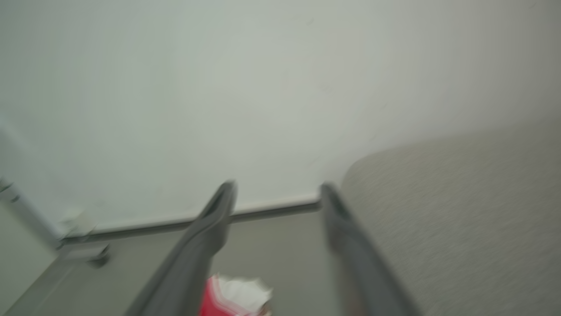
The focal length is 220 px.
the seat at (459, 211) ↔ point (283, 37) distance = 53 cm.
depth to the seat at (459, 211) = 25 cm.
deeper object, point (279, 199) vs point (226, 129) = Point (279, 199).
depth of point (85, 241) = 91 cm.
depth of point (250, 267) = 66 cm.
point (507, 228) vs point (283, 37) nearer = Point (507, 228).
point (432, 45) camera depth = 53 cm.
